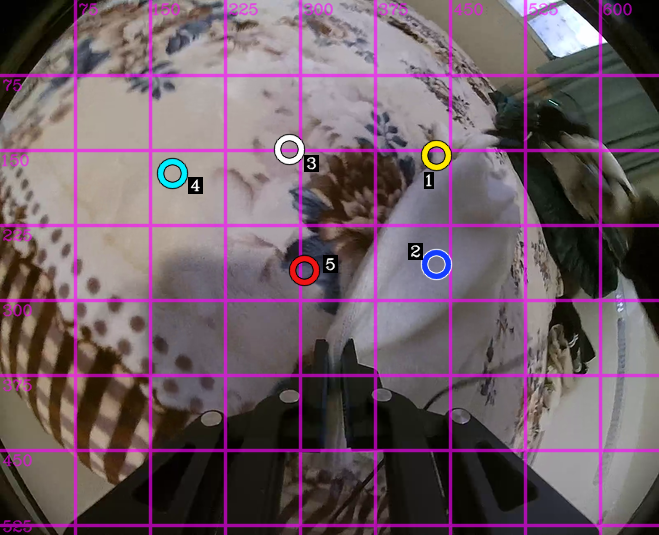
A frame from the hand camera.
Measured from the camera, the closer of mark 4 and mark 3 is mark 4.
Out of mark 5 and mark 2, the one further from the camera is mark 2.
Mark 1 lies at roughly 298 millimeters from the camera.
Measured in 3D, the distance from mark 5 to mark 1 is 263 millimeters.
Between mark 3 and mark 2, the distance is 158 millimeters.
